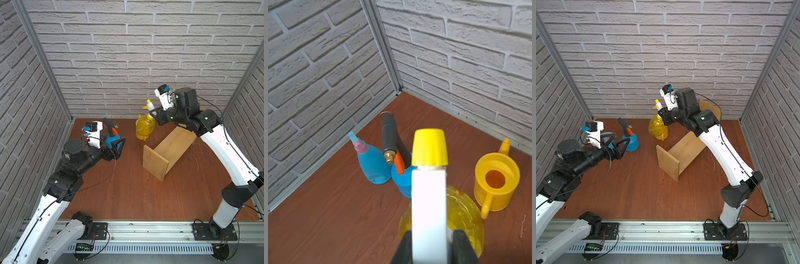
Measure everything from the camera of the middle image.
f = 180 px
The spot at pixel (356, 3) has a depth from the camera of 63.1 cm.
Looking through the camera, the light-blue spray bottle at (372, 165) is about 51.7 cm away.
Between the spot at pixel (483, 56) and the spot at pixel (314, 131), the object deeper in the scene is the spot at pixel (314, 131).
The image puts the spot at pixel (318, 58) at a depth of 63.0 cm.
